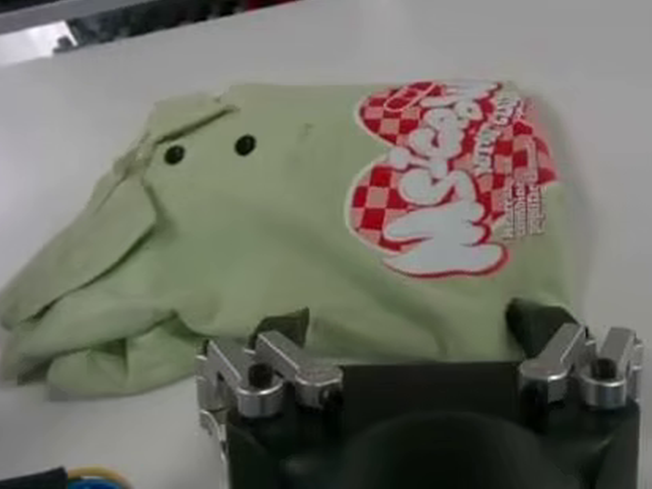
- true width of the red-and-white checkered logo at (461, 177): 0.102 m
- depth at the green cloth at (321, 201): 0.276 m
